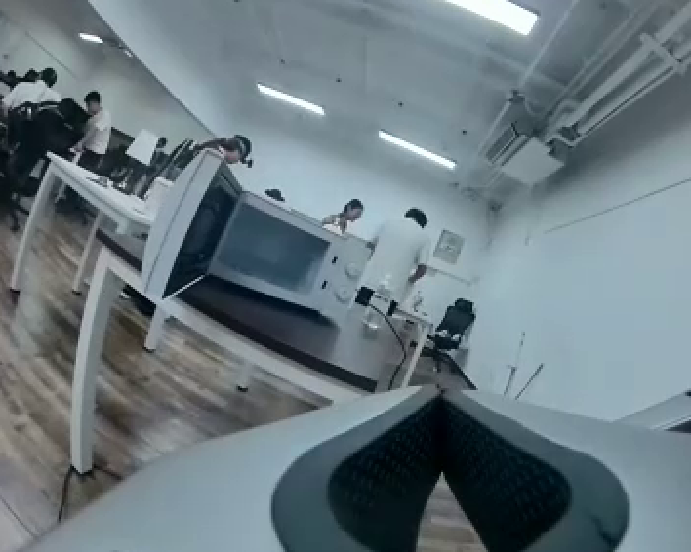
1. Say how much deeper the spot at pixel <284, 131> sits than the spot at pixel <270, 34>. Measure in cm. Format: JSON
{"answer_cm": 174}
2. Tell me whether the spot at pixel <522, 201> is closer to the camera than the spot at pixel <524, 478>. Format: JSON
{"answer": false}
3. which is nearer, the microwave at <276, 252> or the spot at pixel <194, 357>
Format: JSON
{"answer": "microwave at <276, 252>"}
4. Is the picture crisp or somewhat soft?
Somewhat soft
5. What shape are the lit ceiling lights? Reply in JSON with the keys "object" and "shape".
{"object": "ceiling lights", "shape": "long rectangle"}
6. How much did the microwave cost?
Can't tell from the photo
